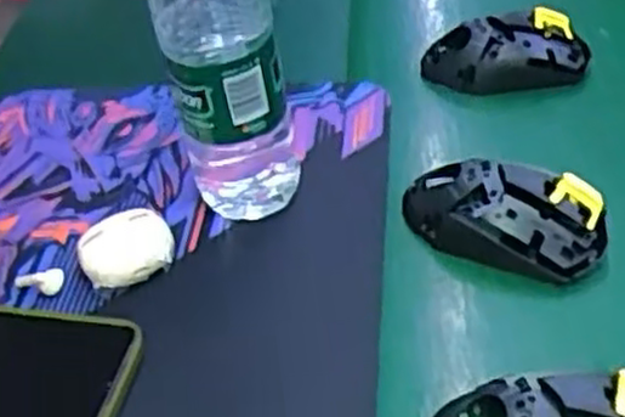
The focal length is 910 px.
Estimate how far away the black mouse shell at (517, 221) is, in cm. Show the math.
Edges: (406, 188), (608, 244)
Real size ≈ 12.2 cm
Apparent size = sqrt((608 - 406)^2 + (244 - 188)^2) = 210 px
Distance = focal length * real size / apparent size = 910 * 12.2 / 210 = 52.9 cm
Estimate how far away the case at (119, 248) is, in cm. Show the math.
Edges: (82, 271), (169, 227)
Real size ≈ 5.6 cm
Apparent size = sqrt((169 - 82)^2 + (271 - 227)^2) = 97 px
Distance = focal length * real size / apparent size = 910 * 5.6 / 97 = 52.5 cm
